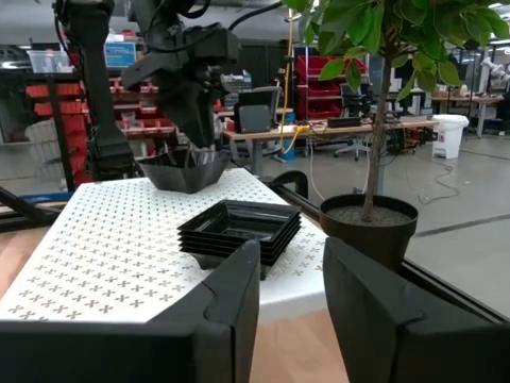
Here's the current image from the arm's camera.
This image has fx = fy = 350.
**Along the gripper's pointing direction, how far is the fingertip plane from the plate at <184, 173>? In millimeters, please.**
That'd be 257mm.

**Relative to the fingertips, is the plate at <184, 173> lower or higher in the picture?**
The plate at <184, 173> is higher in the picture.

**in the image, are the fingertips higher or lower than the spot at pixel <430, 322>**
In the image, the fingertips appear higher than the spot at pixel <430, 322>.

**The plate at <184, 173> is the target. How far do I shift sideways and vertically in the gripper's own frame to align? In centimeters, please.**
Move 8.8cm to the left and 5.3cm down.

